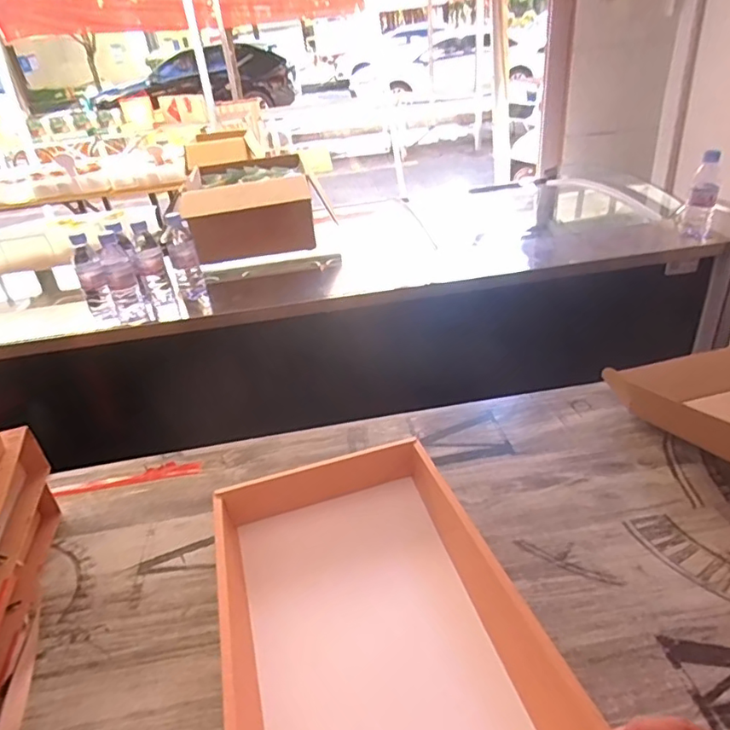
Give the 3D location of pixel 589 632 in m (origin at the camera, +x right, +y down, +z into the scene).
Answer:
(0.228, 0.271, 0.541)

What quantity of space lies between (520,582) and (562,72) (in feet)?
7.043

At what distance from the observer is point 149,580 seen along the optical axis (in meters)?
0.658

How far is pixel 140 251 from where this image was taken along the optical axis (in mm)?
1134

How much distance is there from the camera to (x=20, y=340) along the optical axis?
1.130 m

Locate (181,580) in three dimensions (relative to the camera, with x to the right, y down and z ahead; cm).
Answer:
(-22.4, 26.3, 65.1)

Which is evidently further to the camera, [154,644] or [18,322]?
[18,322]

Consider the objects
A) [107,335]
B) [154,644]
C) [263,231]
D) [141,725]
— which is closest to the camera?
[141,725]

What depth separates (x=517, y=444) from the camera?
79.4 centimetres

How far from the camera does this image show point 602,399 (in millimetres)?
865

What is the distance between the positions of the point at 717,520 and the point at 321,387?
0.967 meters

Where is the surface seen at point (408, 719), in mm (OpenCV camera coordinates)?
(53, 426, 641)

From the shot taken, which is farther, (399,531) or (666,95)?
(666,95)

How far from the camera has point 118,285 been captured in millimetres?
1092

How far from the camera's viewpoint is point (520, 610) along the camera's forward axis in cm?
51.0

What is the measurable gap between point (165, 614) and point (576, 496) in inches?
20.63

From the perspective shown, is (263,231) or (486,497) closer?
(486,497)

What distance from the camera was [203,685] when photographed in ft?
1.756

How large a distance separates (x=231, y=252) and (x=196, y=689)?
106.7cm

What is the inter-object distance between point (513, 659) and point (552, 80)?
89.95 inches

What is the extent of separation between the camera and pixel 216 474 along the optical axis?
0.811m

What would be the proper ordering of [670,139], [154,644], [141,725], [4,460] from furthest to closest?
1. [670,139]
2. [4,460]
3. [154,644]
4. [141,725]

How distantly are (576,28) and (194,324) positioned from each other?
1.848 meters
